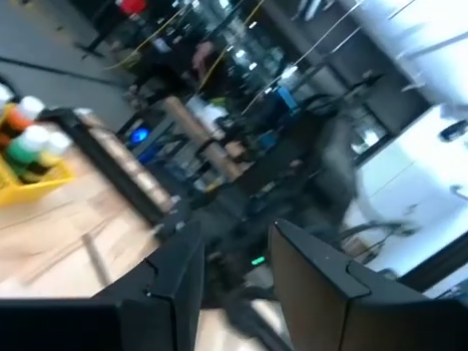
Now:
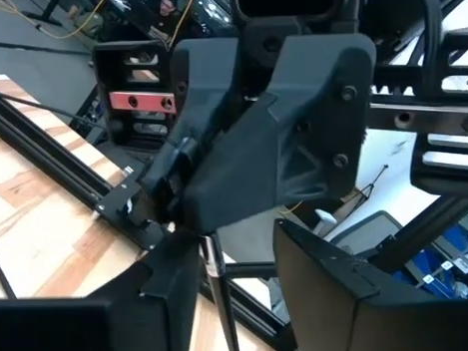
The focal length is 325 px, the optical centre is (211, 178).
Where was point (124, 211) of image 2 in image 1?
[173, 233]
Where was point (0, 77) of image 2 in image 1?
[87, 110]
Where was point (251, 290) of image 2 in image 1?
[267, 317]
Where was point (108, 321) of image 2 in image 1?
on the gripper
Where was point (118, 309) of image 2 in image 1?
on the gripper
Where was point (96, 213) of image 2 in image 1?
[153, 231]
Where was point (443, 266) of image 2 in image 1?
hidden
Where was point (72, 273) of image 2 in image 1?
hidden
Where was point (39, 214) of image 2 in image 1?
[117, 225]
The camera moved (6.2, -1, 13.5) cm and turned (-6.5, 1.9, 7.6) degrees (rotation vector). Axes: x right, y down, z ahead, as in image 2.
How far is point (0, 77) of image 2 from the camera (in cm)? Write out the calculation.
Match in image 1: (87, 110)
Lens distortion: small
Corrected for the turn = (87, 110) rotated by (6.5, -1.9, -7.6) degrees = (60, 88)
Shift in x = 60 - 0 = 60 px
Pixels from centre = 60 - 211 = -151 px
Depth = (focal length · move right - pixels from centre · move ahead) / shift = (325 · 6.2 - (-151) · 13.5) / 60 = (2015 - (-2038.5)) / 60 = 4053.5 / 60 = 67.6 cm
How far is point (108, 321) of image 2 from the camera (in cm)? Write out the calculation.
Match in image 1: it moves with the camera, so can't triangulate
Estimated depth ≈ 3.5 cm
